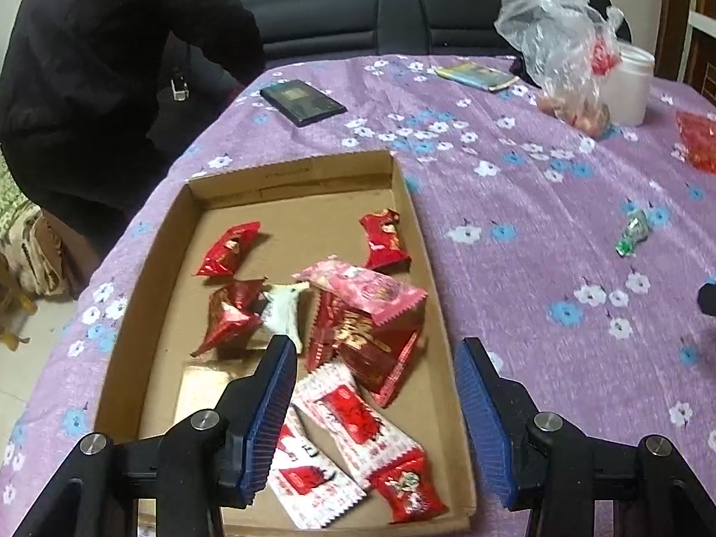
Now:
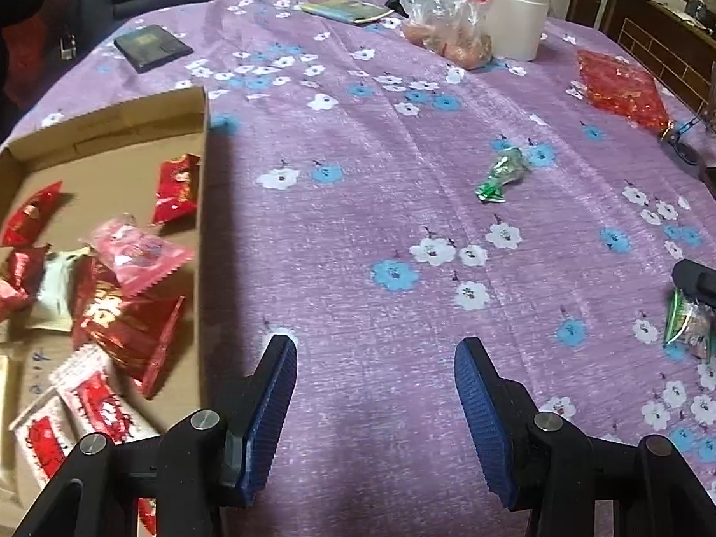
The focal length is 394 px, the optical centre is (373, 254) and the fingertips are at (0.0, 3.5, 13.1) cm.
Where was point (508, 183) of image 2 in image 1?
[638, 240]
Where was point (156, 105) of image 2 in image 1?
[347, 163]
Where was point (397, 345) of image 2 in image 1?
[573, 364]
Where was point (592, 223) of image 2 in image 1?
[699, 271]
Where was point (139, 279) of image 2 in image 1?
[386, 311]
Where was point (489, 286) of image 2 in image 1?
[631, 321]
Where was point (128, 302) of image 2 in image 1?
[378, 329]
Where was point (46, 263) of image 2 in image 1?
[265, 294]
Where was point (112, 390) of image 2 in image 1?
[360, 400]
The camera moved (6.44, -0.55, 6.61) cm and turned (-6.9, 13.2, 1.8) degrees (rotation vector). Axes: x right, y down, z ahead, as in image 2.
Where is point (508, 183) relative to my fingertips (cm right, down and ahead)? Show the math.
Same point in image 1: (638, 240)
Lens distortion: too large to triangulate
Estimated depth ≈ 27.3 cm
Right of the camera ≈ 9.9 cm
Down from the camera ≈ -5.2 cm
Offset = (right, down, depth) - fingertips = (9.9, -5.2, 27.3) - (0.0, 3.5, 13.1) = (9.9, -8.7, 14.2) cm
Would closing now pinch that exact spot? no
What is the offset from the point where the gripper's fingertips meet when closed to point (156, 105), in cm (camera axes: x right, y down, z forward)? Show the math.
Same point in image 1: (347, 163)
Lens distortion: too large to triangulate
Estimated depth ≈ 26.0 cm
Right of the camera ≈ -17.2 cm
Down from the camera ≈ -11.7 cm
Offset = (right, down, depth) - fingertips = (-17.2, -11.7, 26.0) - (0.0, 3.5, 13.1) = (-17.2, -15.2, 12.9) cm
Would closing now pinch that exact spot? no
